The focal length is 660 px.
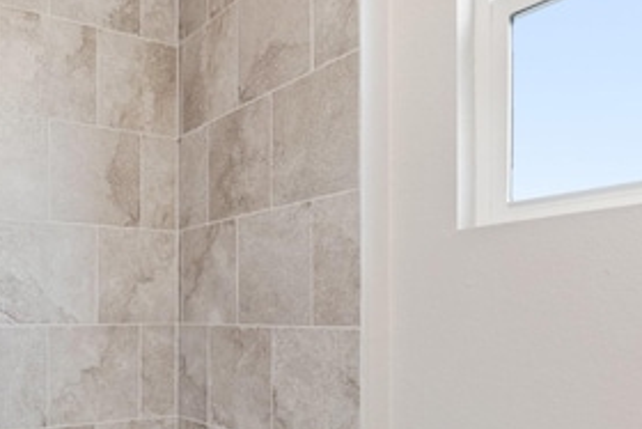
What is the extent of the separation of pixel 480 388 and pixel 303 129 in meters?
0.68

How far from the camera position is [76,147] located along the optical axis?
1.77 meters

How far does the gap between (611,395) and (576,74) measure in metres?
0.54

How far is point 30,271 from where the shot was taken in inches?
64.0

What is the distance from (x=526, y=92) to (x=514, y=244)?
0.95 feet

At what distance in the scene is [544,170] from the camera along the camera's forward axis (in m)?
1.30

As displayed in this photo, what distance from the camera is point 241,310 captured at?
65.3 inches

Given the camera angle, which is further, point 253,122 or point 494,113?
point 253,122

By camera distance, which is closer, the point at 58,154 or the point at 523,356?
the point at 523,356

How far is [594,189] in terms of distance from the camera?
122 cm

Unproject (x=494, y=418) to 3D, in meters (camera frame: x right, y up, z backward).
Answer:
(0.30, -0.36, -1.22)

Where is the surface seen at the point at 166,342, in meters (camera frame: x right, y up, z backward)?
(-0.45, -0.37, -1.86)

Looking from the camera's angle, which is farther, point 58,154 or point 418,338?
point 58,154

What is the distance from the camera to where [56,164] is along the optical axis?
5.64 feet

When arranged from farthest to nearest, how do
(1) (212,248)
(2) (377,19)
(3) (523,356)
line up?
1. (1) (212,248)
2. (2) (377,19)
3. (3) (523,356)

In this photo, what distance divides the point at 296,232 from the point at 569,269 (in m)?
0.58

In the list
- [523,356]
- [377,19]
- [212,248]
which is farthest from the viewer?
[212,248]

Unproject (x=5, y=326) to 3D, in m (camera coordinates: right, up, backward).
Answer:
(-0.81, -0.28, -1.56)

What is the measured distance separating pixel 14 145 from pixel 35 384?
63 centimetres

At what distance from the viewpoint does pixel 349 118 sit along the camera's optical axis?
1.46 metres

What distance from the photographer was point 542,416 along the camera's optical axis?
3.80 ft

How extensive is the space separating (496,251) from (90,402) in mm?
1104

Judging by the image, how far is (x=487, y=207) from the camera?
4.41 ft
